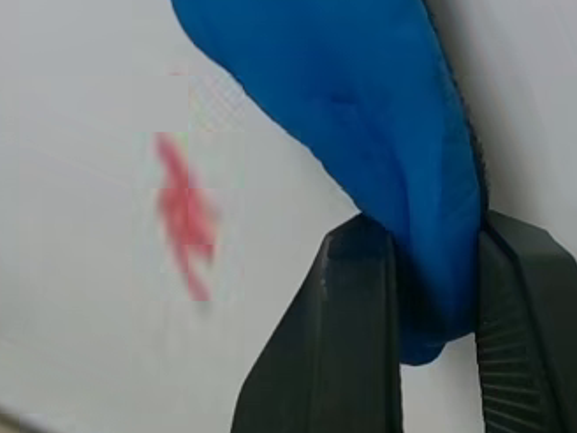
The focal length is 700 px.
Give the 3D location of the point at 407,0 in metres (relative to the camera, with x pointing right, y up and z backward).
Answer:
(0.015, 0.028, -0.088)

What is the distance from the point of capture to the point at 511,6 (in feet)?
0.316

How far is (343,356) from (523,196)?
5.5 cm

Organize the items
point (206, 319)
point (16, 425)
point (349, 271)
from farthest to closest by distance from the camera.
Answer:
point (16, 425)
point (206, 319)
point (349, 271)

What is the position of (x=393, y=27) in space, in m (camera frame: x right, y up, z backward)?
(0.014, 0.025, -0.088)

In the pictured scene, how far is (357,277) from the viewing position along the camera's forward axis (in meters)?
0.079

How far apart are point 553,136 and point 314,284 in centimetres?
4.8

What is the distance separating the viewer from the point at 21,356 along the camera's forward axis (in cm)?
19.0

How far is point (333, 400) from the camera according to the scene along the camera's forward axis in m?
0.064

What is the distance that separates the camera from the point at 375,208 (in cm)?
9.4

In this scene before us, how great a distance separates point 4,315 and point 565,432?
0.513ft

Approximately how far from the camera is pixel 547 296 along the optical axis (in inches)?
2.86

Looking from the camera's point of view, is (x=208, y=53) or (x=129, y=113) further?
(x=129, y=113)

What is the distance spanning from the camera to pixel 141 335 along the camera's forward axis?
168mm

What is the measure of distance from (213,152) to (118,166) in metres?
0.024

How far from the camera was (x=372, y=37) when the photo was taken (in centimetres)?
8.9

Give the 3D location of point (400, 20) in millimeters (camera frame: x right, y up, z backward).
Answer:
(15, 25, -88)

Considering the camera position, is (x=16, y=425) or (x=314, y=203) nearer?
(x=314, y=203)

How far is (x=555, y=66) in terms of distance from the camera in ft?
0.319

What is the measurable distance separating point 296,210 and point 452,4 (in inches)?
1.93

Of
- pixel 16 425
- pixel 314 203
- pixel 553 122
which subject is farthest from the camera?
pixel 16 425

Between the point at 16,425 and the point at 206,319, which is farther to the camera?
the point at 16,425
